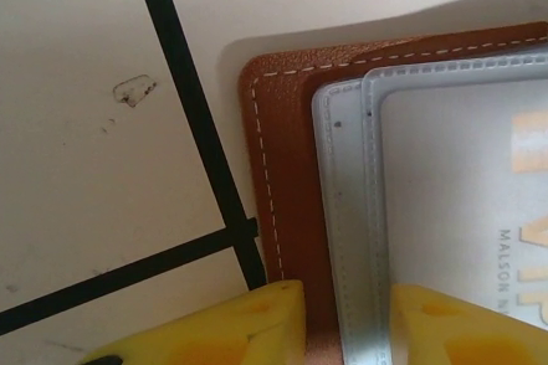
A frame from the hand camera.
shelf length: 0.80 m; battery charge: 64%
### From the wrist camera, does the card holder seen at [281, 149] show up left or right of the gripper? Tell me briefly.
Left, that's it.

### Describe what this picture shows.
A brown leather-like holder with pale stitching and clear plastic sleeves lies on a light surface with dark lines, with the yellow fingers of a gripper at the bottom edge.

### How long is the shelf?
The shelf is 0.80 m long.

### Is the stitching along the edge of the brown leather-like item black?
No, the stitching on the brown item is a pale, whitish colour.

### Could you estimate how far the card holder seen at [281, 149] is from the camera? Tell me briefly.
Depth: 3.3in.

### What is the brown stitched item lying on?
It is lying on a pale surface marked with dark lines.

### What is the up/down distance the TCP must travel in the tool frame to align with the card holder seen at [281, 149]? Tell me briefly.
I'd say 1.2in up.

